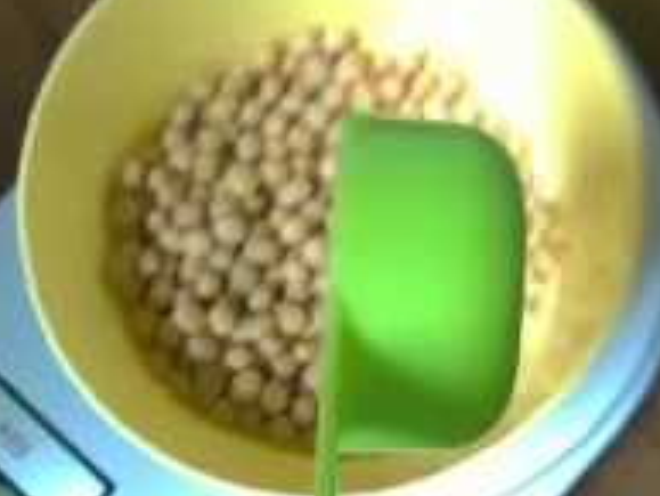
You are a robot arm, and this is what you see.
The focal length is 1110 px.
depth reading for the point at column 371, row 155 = 130 mm.
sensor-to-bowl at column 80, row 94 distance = 228 mm.
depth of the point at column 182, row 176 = 246 mm.
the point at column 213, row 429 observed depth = 225 mm.
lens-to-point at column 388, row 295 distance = 125 mm.
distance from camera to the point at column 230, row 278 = 239 mm.
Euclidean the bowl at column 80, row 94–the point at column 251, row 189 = 41 mm.
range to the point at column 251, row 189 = 242 mm.
